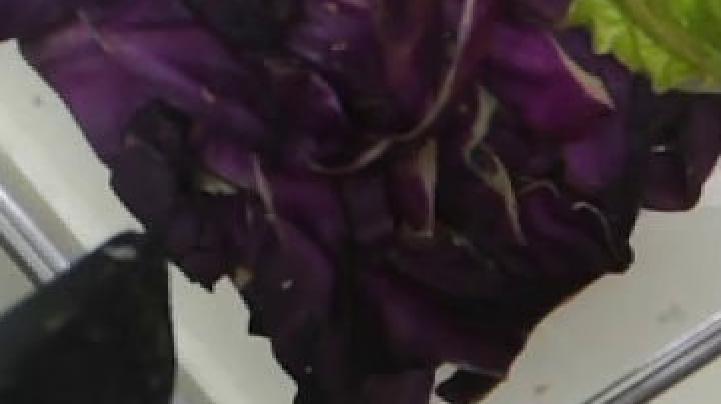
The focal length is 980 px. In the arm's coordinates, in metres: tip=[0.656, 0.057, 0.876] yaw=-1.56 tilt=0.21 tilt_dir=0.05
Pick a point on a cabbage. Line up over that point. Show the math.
Cabbage: at (359, 141)
Spot straight below the gripper: (464, 157)
Offset right in the picture ~ -0.019 m
Offset up in the picture ~ 0.005 m
Picture right, in the arm's axes = (cos(yaw), sin(yaw)) = (cos(-1.56), sin(-1.56)) = (0.011, -1.000)
Picture up, in the arm's axes = (-sin(yaw), cos(yaw)) = (1.000, 0.011)
Move = offset right * picture right + offset up * picture up = -0.019 * (0.011, -1.000) + 0.005 * (1.000, 0.011) = (0.005, 0.019) m
New position = tip + move = (0.656, 0.057) + (0.005, 0.019) = (0.661, 0.076) m
Length of the move = sqrt(0.005**2 + 0.019**2) = 0.01965 m
Lined up already (within 0.02 m)? 0.01965 < 0.02, so yes
